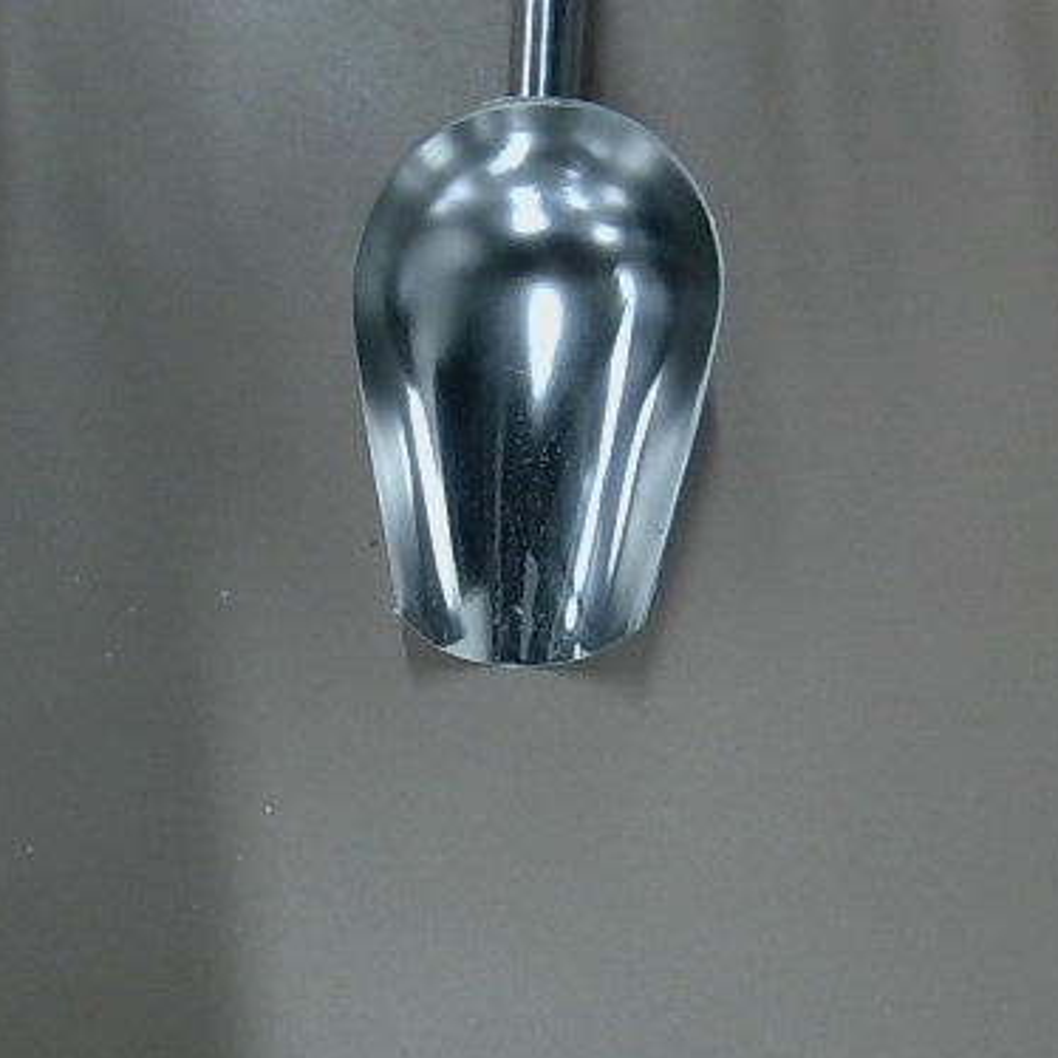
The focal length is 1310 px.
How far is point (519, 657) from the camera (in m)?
0.36
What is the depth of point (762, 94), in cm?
37.2
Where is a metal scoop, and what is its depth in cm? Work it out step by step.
Position in the image: (536, 369)
Edge pixels: (355, 333), (717, 333)
Size in pixels = 717 - 355 = 362 px
Actual size ≈ 9.4 cm
Depth = focal length × actual size / size in pixels = 1310 × 9.4 / 362 = 34.0 cm
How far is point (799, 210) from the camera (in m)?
0.37
